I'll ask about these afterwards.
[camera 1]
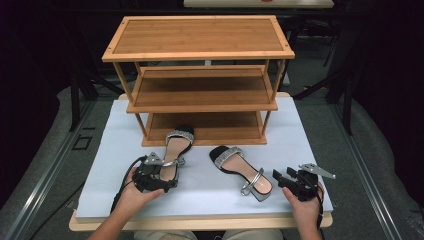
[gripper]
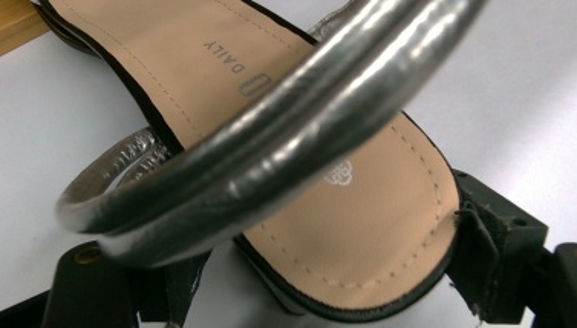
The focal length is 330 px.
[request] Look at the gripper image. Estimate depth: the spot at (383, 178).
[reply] 7.9 cm
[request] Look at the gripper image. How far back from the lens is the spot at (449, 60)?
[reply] 16.3 cm
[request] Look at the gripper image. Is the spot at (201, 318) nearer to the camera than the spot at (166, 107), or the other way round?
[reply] The spot at (166, 107)
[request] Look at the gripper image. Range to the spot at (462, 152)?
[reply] 14.5 cm
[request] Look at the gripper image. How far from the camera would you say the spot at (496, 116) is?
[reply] 15.4 cm
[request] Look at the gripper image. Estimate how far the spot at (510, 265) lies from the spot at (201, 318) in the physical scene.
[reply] 9.4 cm
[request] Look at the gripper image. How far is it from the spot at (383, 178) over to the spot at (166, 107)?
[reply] 5.8 cm
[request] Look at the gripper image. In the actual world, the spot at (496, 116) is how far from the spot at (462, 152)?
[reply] 2.8 cm
